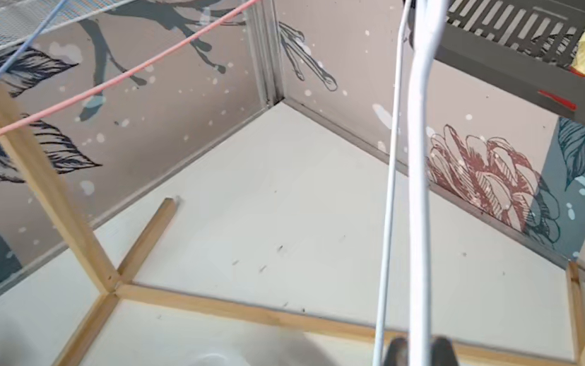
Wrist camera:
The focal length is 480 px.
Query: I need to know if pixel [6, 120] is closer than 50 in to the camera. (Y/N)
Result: Y
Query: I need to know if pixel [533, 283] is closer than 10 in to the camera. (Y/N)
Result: N
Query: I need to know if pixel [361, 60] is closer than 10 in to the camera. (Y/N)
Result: N
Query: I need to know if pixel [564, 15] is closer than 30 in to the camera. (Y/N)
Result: Y
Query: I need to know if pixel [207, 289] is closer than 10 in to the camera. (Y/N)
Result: N
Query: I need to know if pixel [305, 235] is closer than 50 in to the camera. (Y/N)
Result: Y
